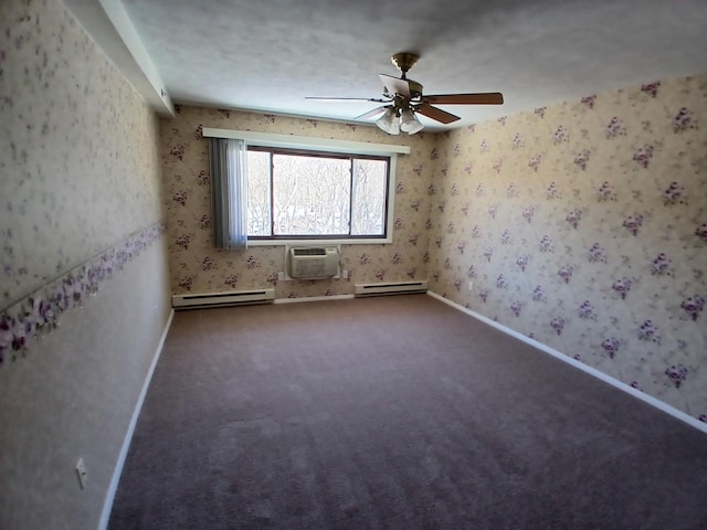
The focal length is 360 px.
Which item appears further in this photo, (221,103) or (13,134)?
(221,103)

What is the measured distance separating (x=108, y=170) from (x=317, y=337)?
2160mm

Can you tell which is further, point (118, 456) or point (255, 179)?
point (255, 179)

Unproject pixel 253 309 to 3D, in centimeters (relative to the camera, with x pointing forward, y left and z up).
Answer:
(412, 115, -51)

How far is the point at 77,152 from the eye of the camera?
4.78 ft

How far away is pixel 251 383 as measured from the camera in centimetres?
256

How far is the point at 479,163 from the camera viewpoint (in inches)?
158

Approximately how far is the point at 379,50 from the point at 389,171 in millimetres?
2548

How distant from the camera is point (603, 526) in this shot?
155 centimetres

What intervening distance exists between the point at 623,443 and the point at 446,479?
3.76 ft

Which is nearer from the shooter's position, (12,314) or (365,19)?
(12,314)

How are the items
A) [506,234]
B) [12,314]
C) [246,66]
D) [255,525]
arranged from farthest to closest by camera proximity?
[506,234]
[246,66]
[255,525]
[12,314]

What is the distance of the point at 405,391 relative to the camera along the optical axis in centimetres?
253

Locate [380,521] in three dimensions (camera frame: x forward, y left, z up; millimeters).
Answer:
(1530, -115, -1093)

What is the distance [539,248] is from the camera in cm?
333

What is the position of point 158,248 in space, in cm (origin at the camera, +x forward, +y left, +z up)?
(322, 175, 14)

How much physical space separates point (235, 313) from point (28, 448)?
3044mm

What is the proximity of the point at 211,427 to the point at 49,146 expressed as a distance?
1.61 metres

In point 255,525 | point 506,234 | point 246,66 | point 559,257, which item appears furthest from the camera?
point 506,234

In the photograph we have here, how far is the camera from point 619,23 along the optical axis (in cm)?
163

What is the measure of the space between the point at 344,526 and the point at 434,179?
13.5 feet

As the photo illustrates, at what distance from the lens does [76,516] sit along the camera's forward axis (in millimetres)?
1231

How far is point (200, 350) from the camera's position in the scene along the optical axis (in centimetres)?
305
